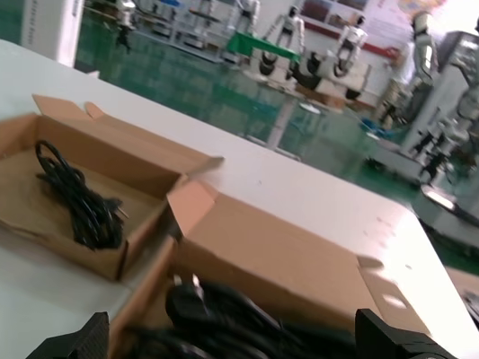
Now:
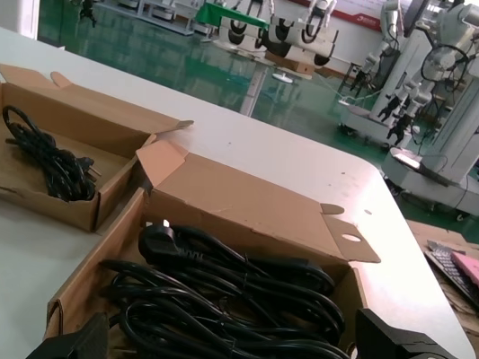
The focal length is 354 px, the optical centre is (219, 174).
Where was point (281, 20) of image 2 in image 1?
[313, 53]
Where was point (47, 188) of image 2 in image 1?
[73, 231]
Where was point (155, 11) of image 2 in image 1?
[186, 39]
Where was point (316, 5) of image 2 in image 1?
[346, 38]
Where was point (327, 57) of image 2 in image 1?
[358, 92]
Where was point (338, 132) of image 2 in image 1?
[365, 165]
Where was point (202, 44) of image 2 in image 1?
[231, 72]
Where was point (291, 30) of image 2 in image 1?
[323, 64]
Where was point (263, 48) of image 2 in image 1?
[294, 80]
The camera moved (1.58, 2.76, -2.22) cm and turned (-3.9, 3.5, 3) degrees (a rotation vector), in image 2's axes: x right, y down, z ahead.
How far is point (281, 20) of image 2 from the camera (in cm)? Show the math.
In image 1: (313, 53)
Lens distortion: small
Without the rotation = (313, 53) rotated by (3.9, -3.5, -3) degrees = (285, 23)
Disparity in x = 285 - 281 = 4 px, too small to triangulate
Depth ≈ 164.5 cm
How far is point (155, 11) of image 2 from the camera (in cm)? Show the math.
In image 1: (186, 39)
Lens distortion: small
Without the rotation = (186, 39) rotated by (3.9, -3.5, -3) degrees = (155, 12)
Disparity in y = 12 - 11 = 1 px, too small to triangulate
Depth ≈ 457.8 cm
